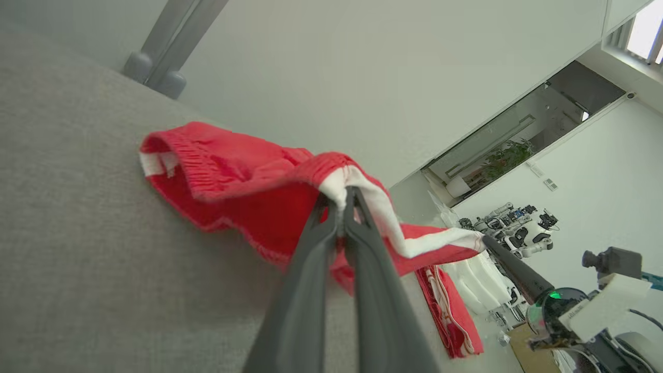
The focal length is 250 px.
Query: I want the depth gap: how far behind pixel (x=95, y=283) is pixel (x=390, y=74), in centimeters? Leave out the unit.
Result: 59
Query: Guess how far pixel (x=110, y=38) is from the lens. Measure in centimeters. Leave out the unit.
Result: 44
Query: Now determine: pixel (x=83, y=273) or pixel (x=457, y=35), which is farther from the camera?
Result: pixel (x=457, y=35)
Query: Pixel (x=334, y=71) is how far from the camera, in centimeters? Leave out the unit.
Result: 64
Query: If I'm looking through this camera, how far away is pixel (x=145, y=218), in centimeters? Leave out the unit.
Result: 16
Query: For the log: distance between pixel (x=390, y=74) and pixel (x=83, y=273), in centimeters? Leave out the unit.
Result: 74
